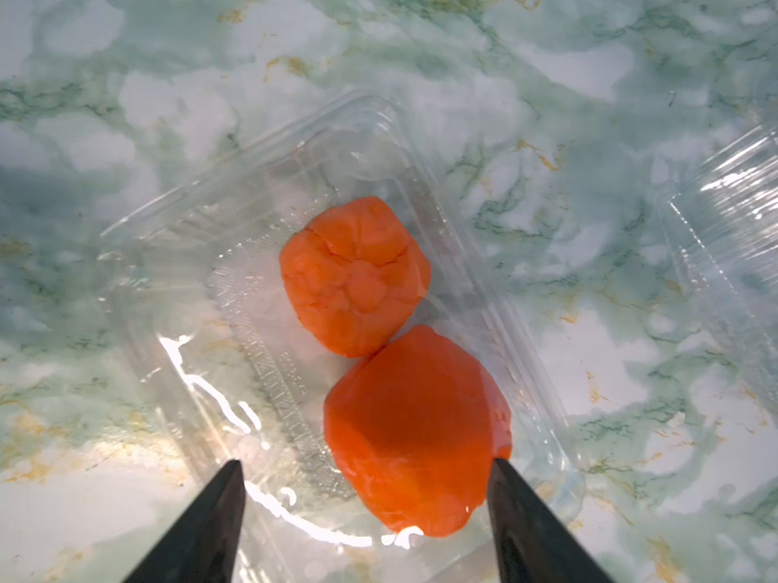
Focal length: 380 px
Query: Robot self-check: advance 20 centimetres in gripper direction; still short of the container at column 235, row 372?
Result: no
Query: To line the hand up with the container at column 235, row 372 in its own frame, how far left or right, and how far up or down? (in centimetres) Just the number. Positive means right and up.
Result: [-6.4, -4.8]
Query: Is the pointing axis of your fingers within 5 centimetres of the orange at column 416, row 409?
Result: yes
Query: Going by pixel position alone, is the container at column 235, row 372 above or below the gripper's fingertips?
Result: above
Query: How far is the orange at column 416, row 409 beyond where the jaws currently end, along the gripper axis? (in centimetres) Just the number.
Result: 4.0
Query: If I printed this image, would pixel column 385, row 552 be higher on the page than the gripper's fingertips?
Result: no
